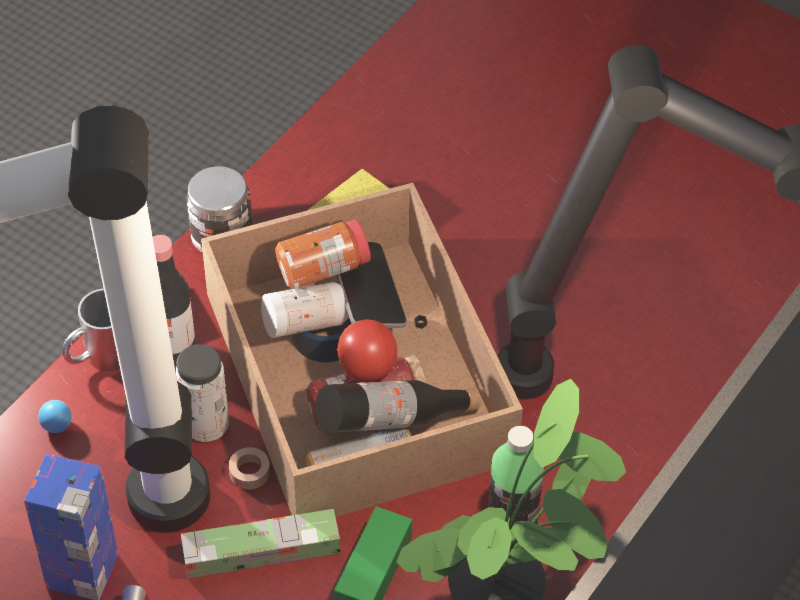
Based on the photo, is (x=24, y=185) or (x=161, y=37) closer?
(x=24, y=185)

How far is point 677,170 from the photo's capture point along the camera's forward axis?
2931mm

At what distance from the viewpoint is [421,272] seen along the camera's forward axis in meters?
2.806

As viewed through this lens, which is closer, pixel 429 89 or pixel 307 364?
pixel 307 364

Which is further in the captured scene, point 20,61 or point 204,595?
point 20,61

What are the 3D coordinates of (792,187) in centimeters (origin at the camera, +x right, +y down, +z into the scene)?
(44.3, -12.7, 227.6)

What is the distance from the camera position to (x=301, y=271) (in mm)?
2640

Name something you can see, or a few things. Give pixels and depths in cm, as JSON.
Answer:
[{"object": "phone", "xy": [373, 291], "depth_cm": 267.8}]

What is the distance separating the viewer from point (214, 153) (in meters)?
4.095

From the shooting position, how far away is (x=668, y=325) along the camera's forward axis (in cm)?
275.5

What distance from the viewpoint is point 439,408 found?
258.3 centimetres

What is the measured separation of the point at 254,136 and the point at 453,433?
173.1 centimetres

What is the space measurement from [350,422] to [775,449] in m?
0.657

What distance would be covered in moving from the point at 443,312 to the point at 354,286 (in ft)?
0.478

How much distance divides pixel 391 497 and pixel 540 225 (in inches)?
19.97

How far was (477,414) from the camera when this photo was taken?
2.657m

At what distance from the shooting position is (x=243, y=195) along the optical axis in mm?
2761

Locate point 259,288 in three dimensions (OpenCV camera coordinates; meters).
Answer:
(-0.194, -0.016, 2.786)
